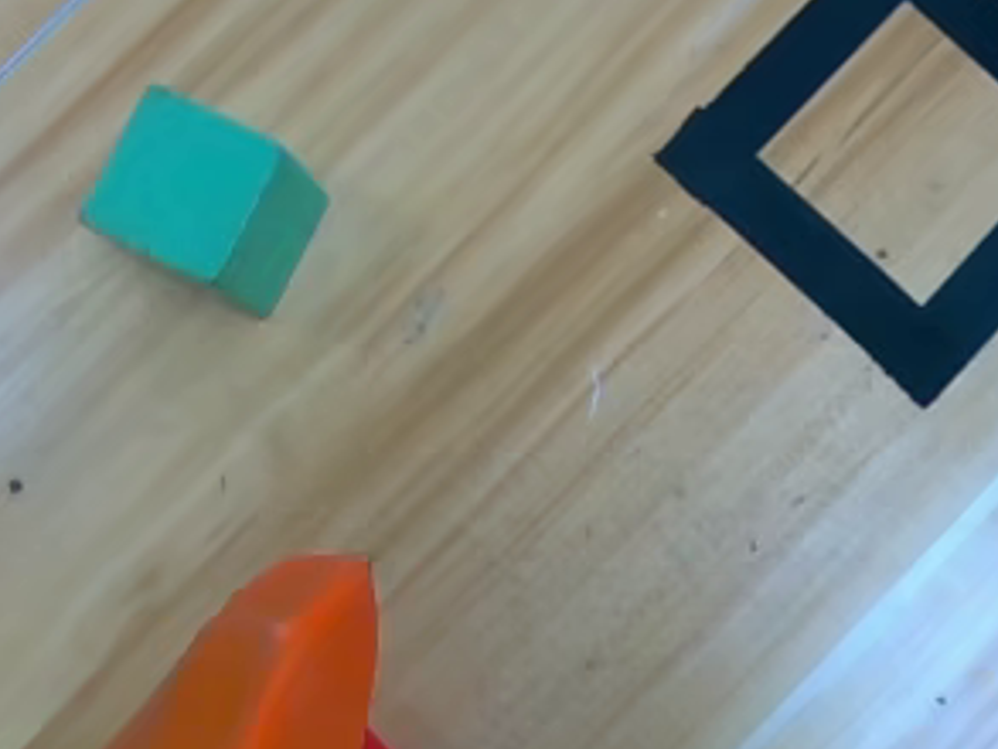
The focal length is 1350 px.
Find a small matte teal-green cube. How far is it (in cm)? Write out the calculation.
Location: (199, 192)
Endpoints: (115, 150), (306, 249)
Apparent size = sqrt((306 - 115)^2 + (249 - 150)^2) = 215 px
Actual size: about 5.4 cm
Depth = focal length * actual size / apparent size = 1350 * 5.4 / 215 = 33.9 cm
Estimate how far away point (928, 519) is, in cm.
36.3
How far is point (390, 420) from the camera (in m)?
0.37
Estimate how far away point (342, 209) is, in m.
0.38
